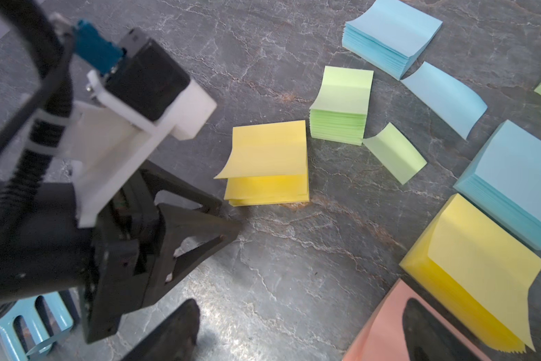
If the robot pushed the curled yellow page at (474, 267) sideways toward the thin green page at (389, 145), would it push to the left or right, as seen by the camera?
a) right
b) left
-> b)
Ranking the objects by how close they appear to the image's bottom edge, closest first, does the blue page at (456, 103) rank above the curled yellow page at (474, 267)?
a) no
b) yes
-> a)
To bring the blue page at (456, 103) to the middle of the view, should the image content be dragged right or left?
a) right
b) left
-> b)
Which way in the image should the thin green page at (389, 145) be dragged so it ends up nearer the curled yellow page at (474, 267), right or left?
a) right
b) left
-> a)
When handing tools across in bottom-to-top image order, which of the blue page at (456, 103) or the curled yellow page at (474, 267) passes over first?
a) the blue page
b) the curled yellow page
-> b)
